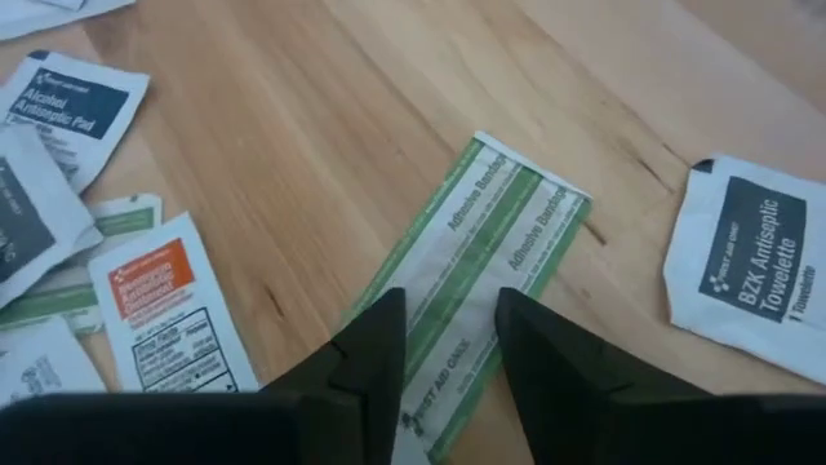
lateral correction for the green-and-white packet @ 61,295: 0.072 metres left
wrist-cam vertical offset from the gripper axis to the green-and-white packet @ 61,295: 0.020 metres up
